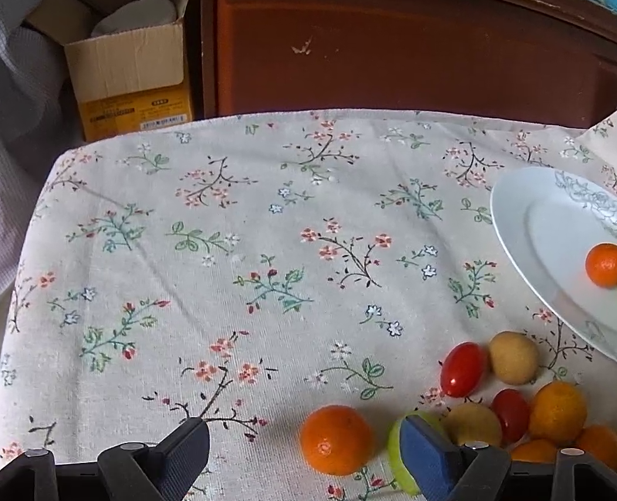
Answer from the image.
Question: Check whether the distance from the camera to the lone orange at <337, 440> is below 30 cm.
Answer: Yes.

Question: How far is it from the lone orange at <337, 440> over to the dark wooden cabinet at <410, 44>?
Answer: Approximately 30.6 cm.

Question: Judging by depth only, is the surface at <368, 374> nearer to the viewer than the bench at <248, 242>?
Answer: Yes.

